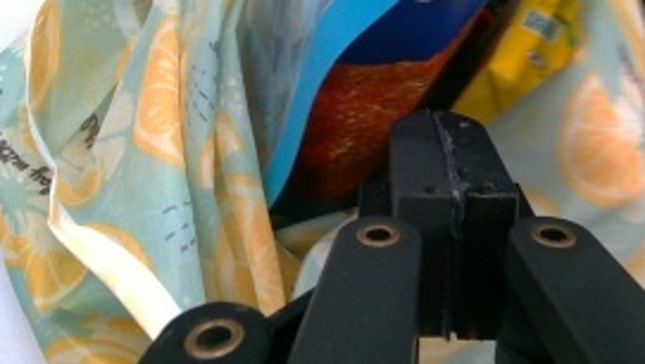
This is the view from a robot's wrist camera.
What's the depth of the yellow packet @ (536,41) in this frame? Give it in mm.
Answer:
About 123 mm
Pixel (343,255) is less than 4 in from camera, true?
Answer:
Yes
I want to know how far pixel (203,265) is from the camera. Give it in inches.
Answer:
About 5.0 in
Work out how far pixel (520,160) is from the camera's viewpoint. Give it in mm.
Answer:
About 116 mm
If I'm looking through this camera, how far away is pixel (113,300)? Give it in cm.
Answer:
About 14.7 cm
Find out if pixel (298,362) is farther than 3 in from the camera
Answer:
No
